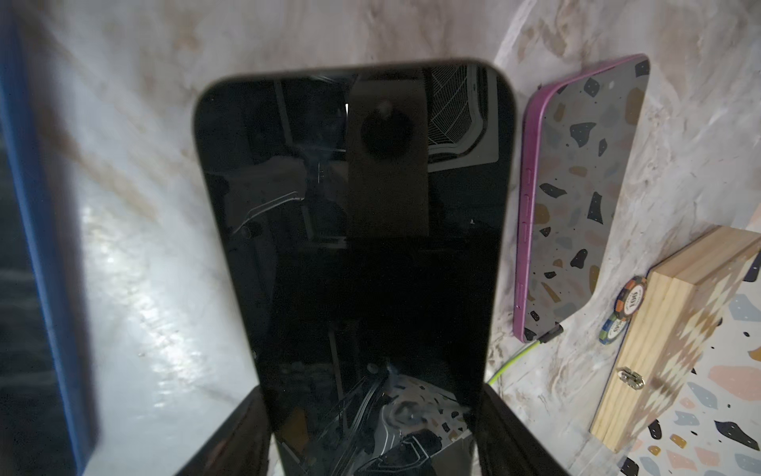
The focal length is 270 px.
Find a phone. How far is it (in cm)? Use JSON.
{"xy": [582, 113], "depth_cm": 12.0}
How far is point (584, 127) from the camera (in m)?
0.124
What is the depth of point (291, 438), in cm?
8.6
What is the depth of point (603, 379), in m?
0.296
